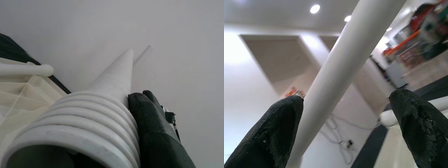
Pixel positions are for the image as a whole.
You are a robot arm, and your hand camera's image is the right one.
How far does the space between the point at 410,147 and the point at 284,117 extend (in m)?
0.07

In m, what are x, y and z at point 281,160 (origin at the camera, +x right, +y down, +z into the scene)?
(-0.027, 0.039, 0.069)

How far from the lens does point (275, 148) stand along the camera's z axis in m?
0.06

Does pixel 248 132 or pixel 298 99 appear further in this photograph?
pixel 298 99

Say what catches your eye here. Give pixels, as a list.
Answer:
- leg [343, 70]

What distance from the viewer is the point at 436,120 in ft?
0.20

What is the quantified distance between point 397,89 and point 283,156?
0.08 m

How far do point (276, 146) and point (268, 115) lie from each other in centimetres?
1.5

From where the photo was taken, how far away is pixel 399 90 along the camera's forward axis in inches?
3.62

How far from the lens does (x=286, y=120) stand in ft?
0.24

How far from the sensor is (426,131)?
6.3 cm

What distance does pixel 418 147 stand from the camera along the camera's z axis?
6.8cm

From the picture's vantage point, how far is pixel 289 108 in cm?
7.8

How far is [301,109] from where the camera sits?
0.306 feet

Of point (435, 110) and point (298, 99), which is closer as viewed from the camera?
point (435, 110)

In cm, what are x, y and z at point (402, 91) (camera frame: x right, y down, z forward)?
(4.2, 0.7, 8.9)
